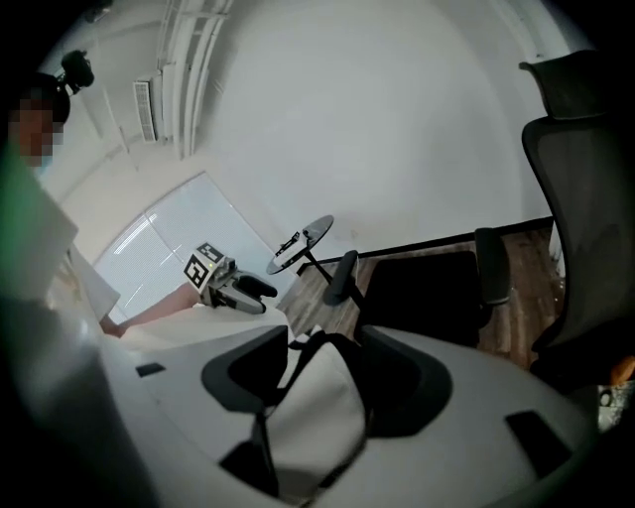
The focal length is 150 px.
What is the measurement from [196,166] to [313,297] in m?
2.744

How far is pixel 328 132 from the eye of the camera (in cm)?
103.8

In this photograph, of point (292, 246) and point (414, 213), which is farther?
point (414, 213)

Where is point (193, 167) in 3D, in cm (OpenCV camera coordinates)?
(-203.7, -135.6, 178.1)

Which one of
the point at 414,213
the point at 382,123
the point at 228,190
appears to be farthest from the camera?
the point at 228,190

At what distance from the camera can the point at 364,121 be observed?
0.856 metres

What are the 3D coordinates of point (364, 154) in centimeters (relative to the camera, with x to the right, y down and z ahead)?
(34.4, -77.0, 103.7)

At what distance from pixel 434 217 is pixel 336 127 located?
1087mm

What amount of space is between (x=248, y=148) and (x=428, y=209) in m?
2.064

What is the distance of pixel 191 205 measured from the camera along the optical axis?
179.4cm

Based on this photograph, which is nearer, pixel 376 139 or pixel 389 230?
pixel 376 139

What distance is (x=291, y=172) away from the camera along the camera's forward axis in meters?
1.511

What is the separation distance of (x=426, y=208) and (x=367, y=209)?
52.8 cm

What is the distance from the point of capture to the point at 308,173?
1.422 meters

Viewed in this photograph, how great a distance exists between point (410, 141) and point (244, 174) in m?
2.063

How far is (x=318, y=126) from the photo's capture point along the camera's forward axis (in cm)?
103.2

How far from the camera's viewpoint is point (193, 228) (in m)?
1.808

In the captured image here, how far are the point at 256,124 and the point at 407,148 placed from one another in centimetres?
150.6

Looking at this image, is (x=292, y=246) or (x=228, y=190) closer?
(x=292, y=246)

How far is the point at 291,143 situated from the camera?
1.264 m

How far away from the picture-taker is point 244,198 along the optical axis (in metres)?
2.248

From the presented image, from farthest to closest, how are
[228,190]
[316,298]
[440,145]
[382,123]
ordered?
[228,190]
[316,298]
[382,123]
[440,145]

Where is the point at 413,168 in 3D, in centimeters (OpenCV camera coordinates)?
(67.9, -61.6, 91.8)
